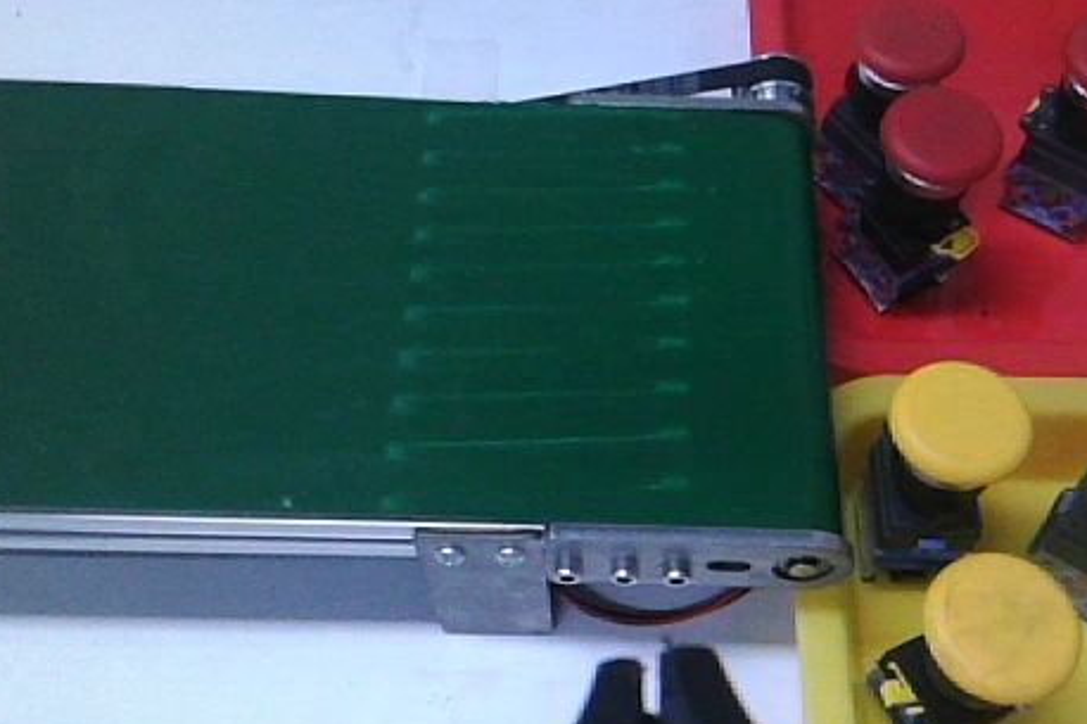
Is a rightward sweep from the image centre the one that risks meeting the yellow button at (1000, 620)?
yes
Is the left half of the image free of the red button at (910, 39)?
yes
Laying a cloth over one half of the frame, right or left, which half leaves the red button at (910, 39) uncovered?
left
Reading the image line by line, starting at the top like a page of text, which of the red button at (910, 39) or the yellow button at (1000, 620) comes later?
the yellow button
